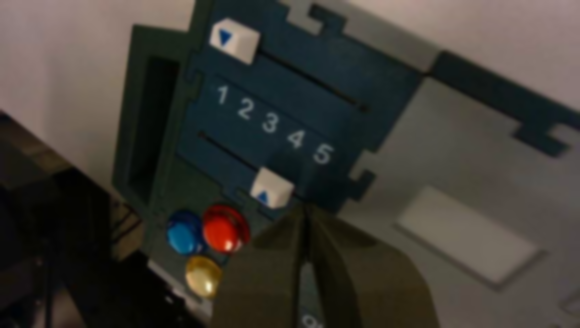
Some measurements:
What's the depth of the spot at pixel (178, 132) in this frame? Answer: about 6.7 inches
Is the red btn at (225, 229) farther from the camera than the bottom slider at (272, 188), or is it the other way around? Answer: the red btn
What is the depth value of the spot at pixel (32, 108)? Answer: about 14.9 inches
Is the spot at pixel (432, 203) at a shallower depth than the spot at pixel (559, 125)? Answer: no
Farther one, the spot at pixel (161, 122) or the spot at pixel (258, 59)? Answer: the spot at pixel (161, 122)
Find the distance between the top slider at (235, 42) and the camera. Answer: about 4.8 inches
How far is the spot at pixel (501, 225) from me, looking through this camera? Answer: about 4.7 inches
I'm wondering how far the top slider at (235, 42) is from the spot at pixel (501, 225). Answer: about 5.3 inches
